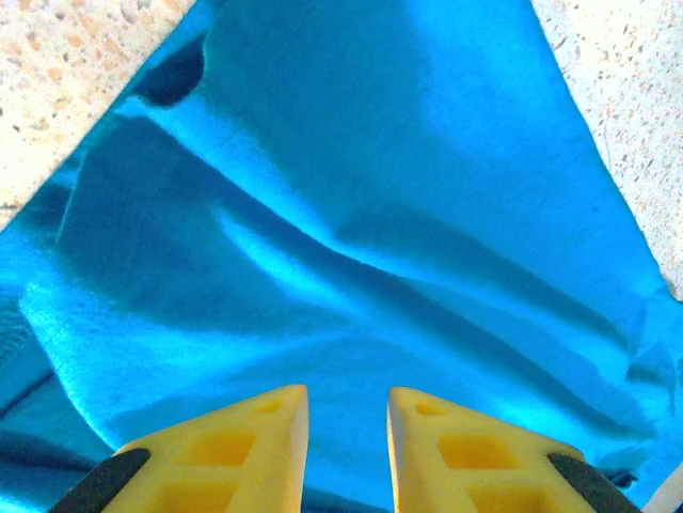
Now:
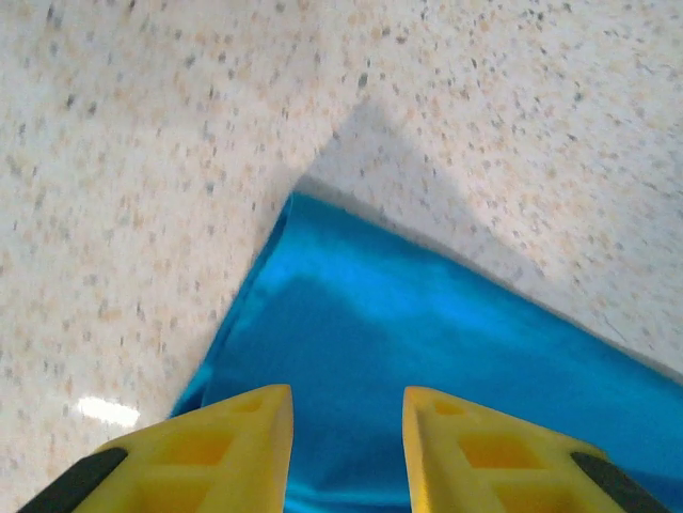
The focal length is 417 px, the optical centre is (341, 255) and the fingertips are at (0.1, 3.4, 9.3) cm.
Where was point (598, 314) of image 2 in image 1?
[601, 124]
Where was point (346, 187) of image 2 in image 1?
out of view
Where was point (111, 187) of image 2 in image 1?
out of view
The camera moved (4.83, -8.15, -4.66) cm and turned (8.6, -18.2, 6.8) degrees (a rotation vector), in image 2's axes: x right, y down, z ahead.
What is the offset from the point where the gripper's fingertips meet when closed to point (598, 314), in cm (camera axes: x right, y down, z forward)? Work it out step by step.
Same point in image 1: (601, 124)
Lens distortion: small
Corrected for the turn = (601, 124) rotated by (-8.6, 18.2, -6.8) degrees = (797, 116)
Shift in x = 797 - 598 = 199 px
Pixels from centre = 797 - 341 = 456 px
Depth = (focal length * move right - pixels from centre * move ahead) / shift = (417 * 4.83 - 456 * (-4.66)) / 199 = (2014.11 - (-2124.96)) / 199 = 4139.07 / 199 = 20.8 cm
Right of the camera: about 13.0 cm
Down from the camera: about 3.0 cm
From the fingertips = (right, down, depth) - fingertips = (13.0, 3.0, 20.8) - (0.1, 3.4, 9.3) = (12.9, -0.4, 11.5) cm
Is that point where the fingertips would close? no
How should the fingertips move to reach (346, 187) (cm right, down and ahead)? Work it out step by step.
Same point in image 1: out of view, so can't triangulate
Depth: about 16.3 cm
Right of the camera = (x - centre x) * depth / focal length = (346 - 341) * 16.3 / 417 = 0.2 cm
Down from the camera = (y - centre y) * depth / focal length = (187 - 255) * 16.3 / 417 = -2.7 cm
From the fingertips = (right, down, depth) - fingertips = (0.2, -2.7, 16.3) - (0.1, 3.4, 9.3) = (0.1, -6.1, 7.0) cm
Is that point where the fingertips would close? no
